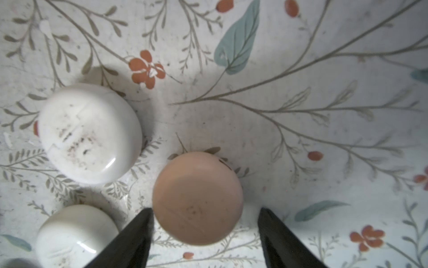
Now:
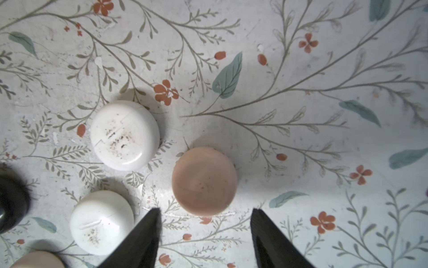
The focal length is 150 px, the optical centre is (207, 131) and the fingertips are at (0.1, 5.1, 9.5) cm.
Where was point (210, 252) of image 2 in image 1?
out of view
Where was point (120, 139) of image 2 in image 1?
[80, 141]
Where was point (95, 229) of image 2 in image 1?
[67, 258]
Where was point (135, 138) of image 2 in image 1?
[101, 140]
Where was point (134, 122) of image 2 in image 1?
[97, 116]
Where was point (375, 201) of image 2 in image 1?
out of view
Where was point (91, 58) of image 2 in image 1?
[34, 23]
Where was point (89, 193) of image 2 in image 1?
[62, 207]
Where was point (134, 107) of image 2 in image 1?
[98, 94]
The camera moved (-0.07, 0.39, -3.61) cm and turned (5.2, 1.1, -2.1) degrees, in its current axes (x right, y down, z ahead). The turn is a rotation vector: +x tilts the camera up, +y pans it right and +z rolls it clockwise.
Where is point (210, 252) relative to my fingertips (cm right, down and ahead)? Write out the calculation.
In image 1: out of view, so can't triangulate
Depth ≈ 13.9 cm
Right of the camera ≈ 0.3 cm
Down from the camera ≈ 10.4 cm
From the fingertips = (right, down, depth) − fingertips = (0.3, 10.4, 13.9) − (0.1, 5.1, 9.5) = (0.2, 5.3, 4.4) cm
If I closed now, would that point be between the fingertips? no
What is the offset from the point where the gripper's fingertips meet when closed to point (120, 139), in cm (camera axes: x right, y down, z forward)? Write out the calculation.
In image 1: (80, 141)
Lens distortion: small
Corrected for the turn = (80, 141) rotated by (-5.2, -1.1, 2.1) degrees = (73, 150)
Parallax in x = 73 − 120 = -47 px
Pixels from centre = 73 − 207 = -134 px
Depth = (focal length × move right − pixels from centre × move ahead) ÷ parallax = (150 × (-0.07) − (-134) × (-3.61)) ÷ (-47) = (-10.5 − 483.74) ÷ (-47) = -494.24 ÷ (-47) = 10.5 cm
Right of the camera = (x − centre x) × depth ÷ focal length = (120 − 207) × 10.5 ÷ 150 = -6.1 cm
Down from the camera = (y − centre y) × depth ÷ focal length = (139 − 131) × 10.5 ÷ 150 = 0.6 cm
From the fingertips = (right, down, depth) − fingertips = (-6.1, 0.6, 10.5) − (0.1, 5.1, 9.5) = (-6.2, -4.5, 1.0) cm
If I closed now, would that point be between the fingertips? no
